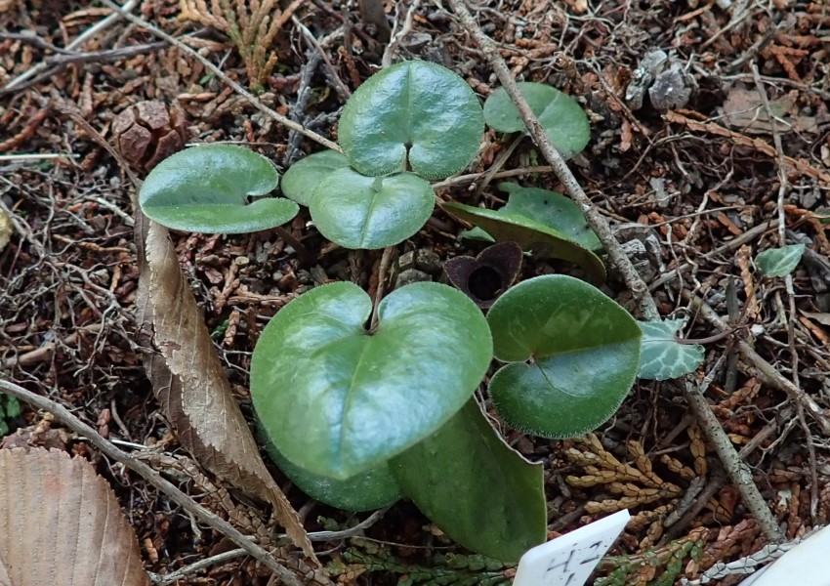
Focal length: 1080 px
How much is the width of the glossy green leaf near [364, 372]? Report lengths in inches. The glossy green leaf near [364, 372] is roughly 2.3 inches across.
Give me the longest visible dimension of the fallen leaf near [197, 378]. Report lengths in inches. The physical length of the fallen leaf near [197, 378] comes to roughly 4.2 inches.
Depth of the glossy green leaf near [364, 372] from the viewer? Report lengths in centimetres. From where the picture was taken, the glossy green leaf near [364, 372] is about 24.9 centimetres away.
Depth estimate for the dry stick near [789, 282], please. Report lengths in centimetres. Looking through the camera, the dry stick near [789, 282] is about 33.2 centimetres away.
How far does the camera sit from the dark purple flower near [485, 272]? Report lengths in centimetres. In camera coordinates, the dark purple flower near [485, 272] has a depth of 32.0 centimetres.
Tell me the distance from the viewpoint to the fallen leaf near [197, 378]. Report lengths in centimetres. In camera coordinates, the fallen leaf near [197, 378] has a depth of 30.1 centimetres.
